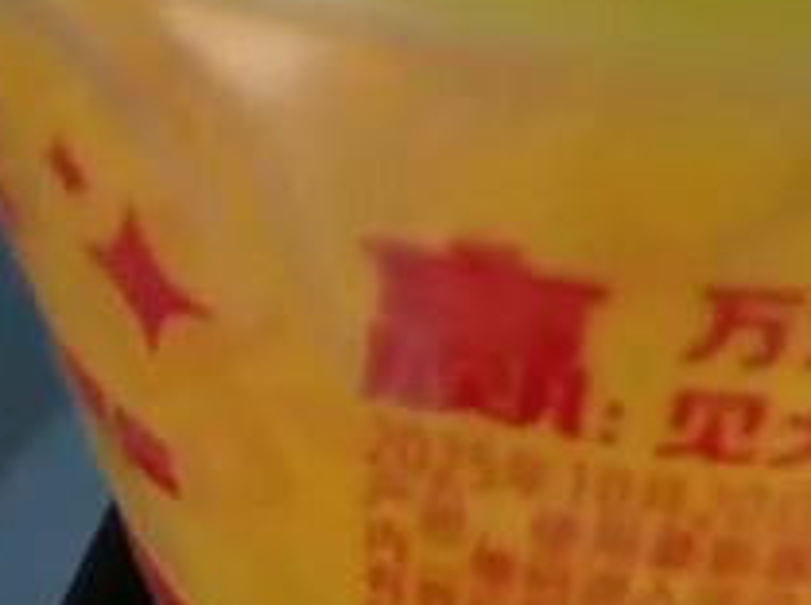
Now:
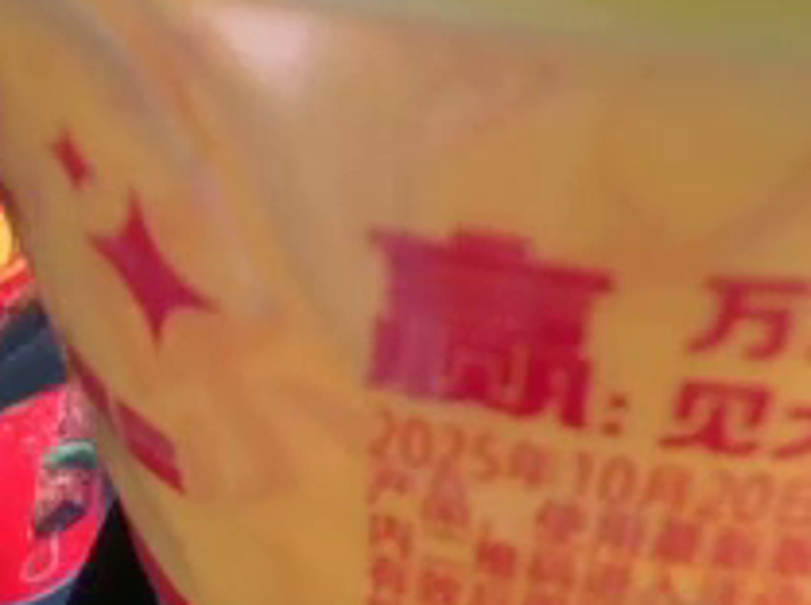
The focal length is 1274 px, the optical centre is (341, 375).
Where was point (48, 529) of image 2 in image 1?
out of view
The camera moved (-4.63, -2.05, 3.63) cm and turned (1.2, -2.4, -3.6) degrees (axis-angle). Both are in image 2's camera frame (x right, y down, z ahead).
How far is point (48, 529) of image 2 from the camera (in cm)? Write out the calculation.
In image 1: out of view, so can't triangulate
Depth ≈ 30.2 cm
